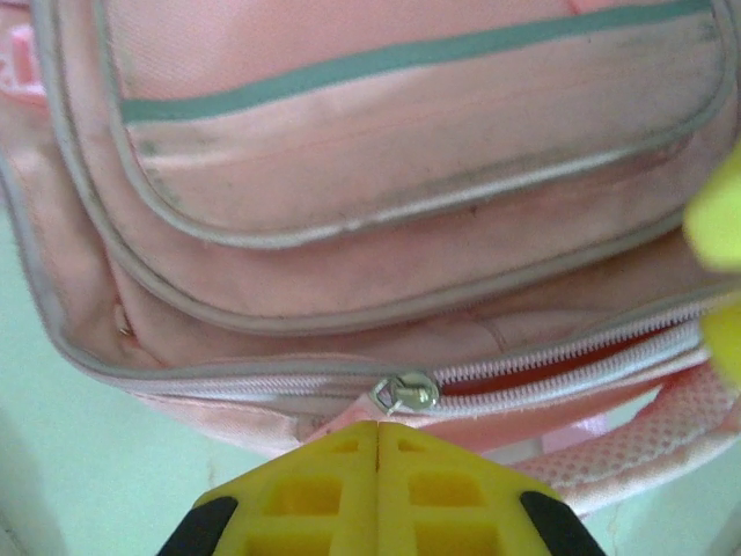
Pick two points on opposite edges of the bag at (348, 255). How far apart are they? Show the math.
Actual span ≈ 22.6 cm
Edge pixels: (22, 255), (691, 255)
Span in the image = 691 − 22 = 669 px
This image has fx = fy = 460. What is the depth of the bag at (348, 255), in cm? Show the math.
Depth = focal length × actual span / span in the image = 460 × 22.6 / 669 = 15.5 cm
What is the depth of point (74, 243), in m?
0.155
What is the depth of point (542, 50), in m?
0.164
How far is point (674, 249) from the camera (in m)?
0.157
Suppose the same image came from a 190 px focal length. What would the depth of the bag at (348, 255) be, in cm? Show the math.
Depth = focal length × actual span / span in the image = 190 × 22.6 / 669 = 6.4 cm
